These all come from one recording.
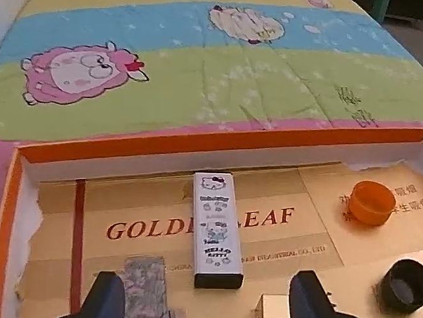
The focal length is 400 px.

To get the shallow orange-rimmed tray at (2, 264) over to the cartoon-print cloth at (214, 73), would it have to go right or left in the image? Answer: Right.
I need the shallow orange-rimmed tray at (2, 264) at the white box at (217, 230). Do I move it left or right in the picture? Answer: Right.
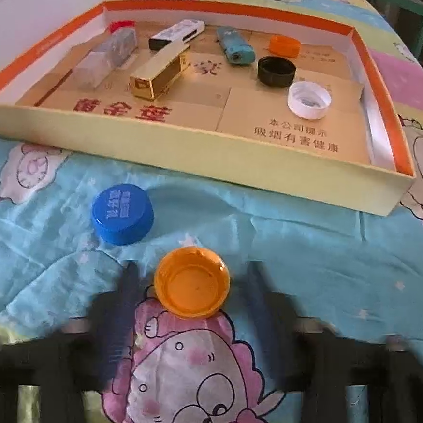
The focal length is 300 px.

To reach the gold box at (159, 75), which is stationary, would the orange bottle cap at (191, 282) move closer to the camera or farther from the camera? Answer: Farther.
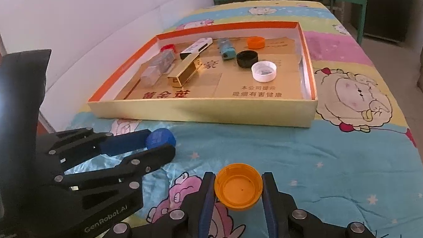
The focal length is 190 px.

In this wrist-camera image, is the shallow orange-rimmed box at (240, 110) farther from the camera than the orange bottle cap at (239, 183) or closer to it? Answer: Farther.
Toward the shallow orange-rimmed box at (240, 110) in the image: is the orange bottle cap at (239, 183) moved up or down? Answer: Up.
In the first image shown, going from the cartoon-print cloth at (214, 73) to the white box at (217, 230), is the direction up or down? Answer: Down.
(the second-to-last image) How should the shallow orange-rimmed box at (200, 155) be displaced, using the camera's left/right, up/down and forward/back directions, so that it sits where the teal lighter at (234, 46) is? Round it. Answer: Right 3 centimetres, then up 10 centimetres, then forward 8 centimetres.
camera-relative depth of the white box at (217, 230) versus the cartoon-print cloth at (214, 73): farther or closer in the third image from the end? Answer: Closer.
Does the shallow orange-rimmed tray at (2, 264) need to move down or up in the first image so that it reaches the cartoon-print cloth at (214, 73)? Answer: Up.
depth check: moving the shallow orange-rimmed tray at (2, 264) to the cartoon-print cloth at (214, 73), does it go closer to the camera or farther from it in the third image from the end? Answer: Farther.
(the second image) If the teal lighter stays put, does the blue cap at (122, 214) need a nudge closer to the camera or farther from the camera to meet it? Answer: Farther.
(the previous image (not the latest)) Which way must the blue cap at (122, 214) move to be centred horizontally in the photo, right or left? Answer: Right.
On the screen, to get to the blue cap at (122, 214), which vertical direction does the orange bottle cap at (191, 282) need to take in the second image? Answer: Up.
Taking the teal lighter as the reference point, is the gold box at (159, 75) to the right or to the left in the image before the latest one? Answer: Left.
